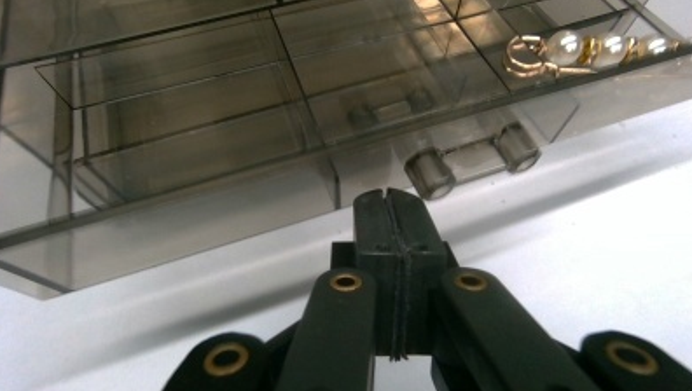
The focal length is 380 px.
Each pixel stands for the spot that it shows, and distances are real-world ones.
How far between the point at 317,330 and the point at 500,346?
0.03 meters

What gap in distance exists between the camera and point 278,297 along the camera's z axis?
0.441 ft

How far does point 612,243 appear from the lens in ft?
0.48

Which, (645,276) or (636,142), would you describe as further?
(636,142)

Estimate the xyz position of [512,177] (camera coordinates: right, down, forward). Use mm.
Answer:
(70, -8, 159)

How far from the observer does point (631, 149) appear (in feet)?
0.55

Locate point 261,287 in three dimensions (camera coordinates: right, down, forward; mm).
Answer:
(-31, 33, 136)

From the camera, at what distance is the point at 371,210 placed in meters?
0.09

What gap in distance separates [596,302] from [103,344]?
172mm

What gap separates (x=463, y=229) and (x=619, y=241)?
0.198 feet

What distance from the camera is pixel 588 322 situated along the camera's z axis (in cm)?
13.1

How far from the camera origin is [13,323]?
0.13 meters

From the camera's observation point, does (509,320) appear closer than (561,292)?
Yes

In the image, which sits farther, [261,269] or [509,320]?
[261,269]

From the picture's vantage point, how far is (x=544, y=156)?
0.16 m

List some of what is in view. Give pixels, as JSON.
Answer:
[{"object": "box", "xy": [193, 128]}]

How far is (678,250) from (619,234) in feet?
0.07

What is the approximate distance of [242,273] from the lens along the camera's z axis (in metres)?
0.14
